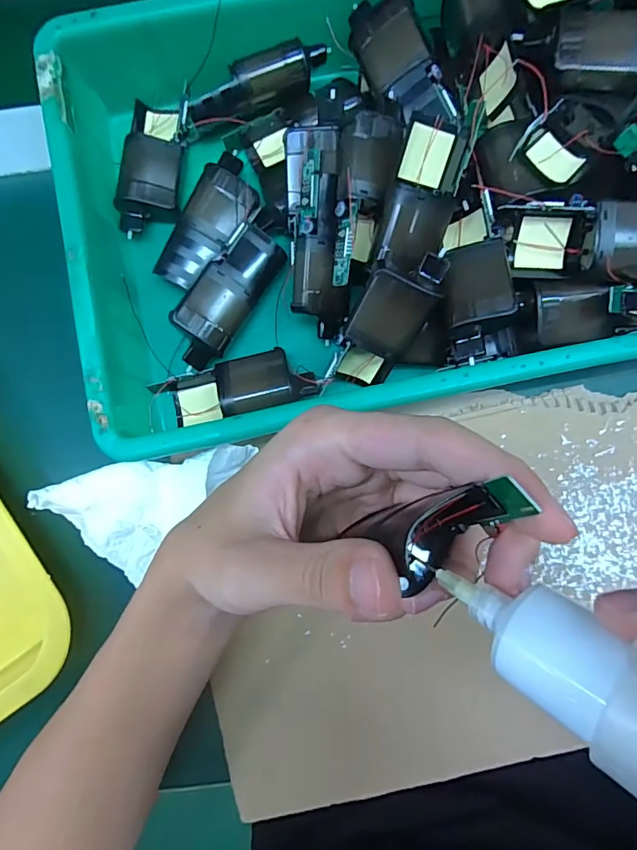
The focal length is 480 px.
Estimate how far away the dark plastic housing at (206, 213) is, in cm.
29.4
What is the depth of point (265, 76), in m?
0.281
